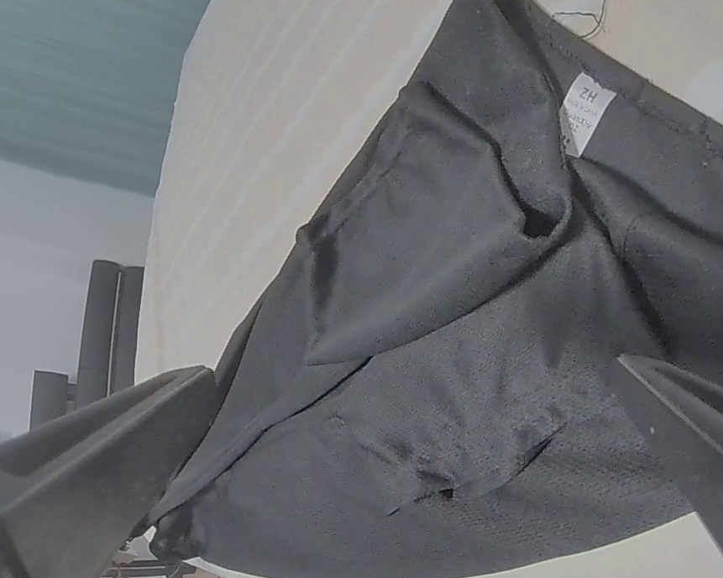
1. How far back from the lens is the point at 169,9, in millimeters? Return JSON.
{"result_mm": 1432}
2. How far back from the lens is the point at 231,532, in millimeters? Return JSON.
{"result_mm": 359}
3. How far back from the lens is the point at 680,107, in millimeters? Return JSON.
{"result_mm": 108}
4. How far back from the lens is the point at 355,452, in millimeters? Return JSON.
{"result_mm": 226}
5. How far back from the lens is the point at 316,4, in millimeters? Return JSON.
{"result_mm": 370}
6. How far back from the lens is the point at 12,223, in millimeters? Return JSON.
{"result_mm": 2012}
